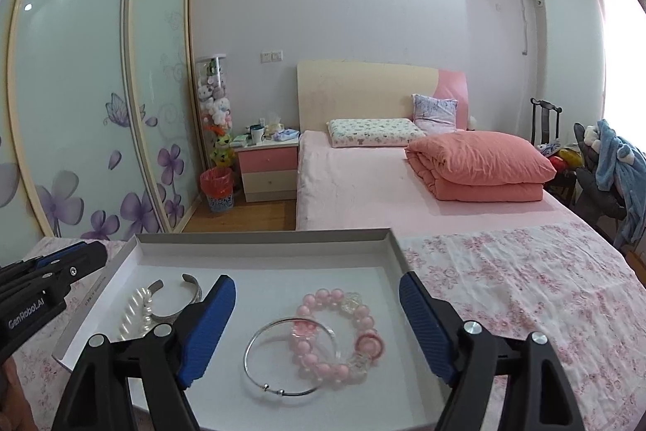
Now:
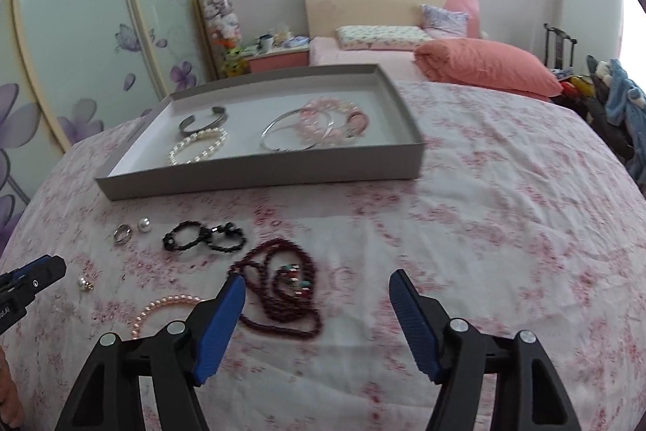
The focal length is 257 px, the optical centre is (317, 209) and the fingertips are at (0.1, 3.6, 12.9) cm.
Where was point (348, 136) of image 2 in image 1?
[358, 369]
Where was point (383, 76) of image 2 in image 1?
[395, 244]
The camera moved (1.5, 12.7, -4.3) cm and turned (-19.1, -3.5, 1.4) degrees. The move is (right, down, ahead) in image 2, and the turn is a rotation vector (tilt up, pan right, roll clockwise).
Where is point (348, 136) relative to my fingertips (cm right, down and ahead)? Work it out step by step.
In image 1: (358, 369)
Lens distortion: too large to triangulate
Estimated depth ≈ 23.4 cm
Right of the camera ≈ 2.9 cm
Down from the camera ≈ -6.8 cm
Offset = (right, down, depth) − fingertips = (2.9, -6.8, 23.4) − (0.1, 3.6, 12.9) = (2.8, -10.4, 10.5) cm
Between the fingers? no
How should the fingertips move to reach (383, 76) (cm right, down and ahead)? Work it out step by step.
In image 1: (395, 244)
Lens distortion: too large to triangulate
Estimated depth ≈ 28.4 cm
Right of the camera ≈ 8.3 cm
Down from the camera ≈ -16.6 cm
Offset = (right, down, depth) − fingertips = (8.3, -16.6, 28.4) − (0.1, 3.6, 12.9) = (8.2, -20.2, 15.5) cm
Between the fingers? no
